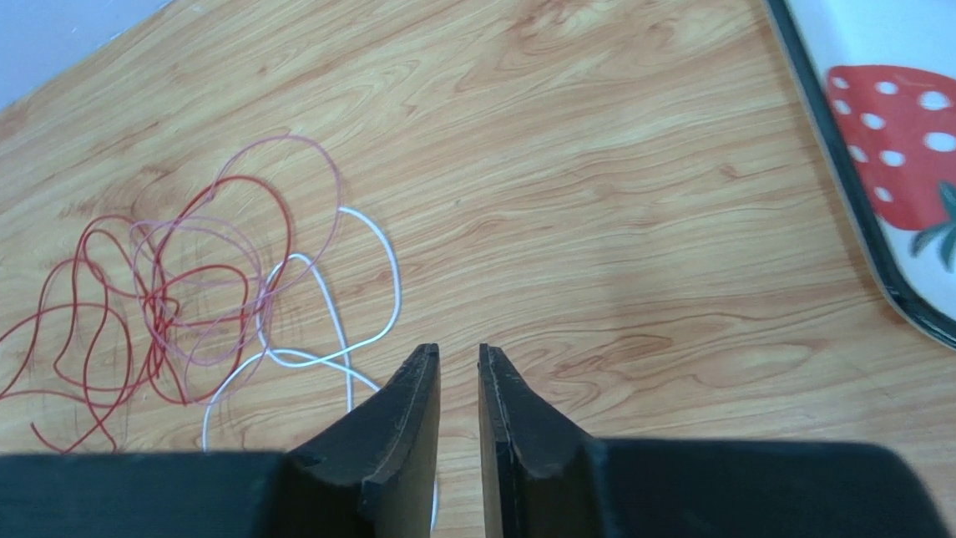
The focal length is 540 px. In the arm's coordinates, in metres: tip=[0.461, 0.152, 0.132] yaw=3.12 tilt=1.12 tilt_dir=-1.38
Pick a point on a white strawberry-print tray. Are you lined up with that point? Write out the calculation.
White strawberry-print tray: pixel (889, 57)
Spot straight below the gripper: (557, 378)
Error right in the image ≈ 0.140 m
Error up in the image ≈ 0.120 m
Image right, in the arm's axes = (cos(yaw), sin(yaw)) = (cos(3.12), sin(3.12)) = (-1.000, 0.022)
Image up, in the arm's axes = (-sin(yaw), cos(yaw)) = (-0.022, -1.000)
Move = error right * image right + error up * image up = 0.140 * (-1.000, 0.022) + 0.120 * (-0.022, -1.000) = (-0.143, -0.117) m
Goal = tip + move = (0.461, 0.152) + (-0.143, -0.117) = (0.318, 0.035) m
Distance to move = sqrt((-0.143)^2 + (-0.117)^2) = 0.185 m
Lined up (within 0.02 m)? 0.185 >= 0.02, so no
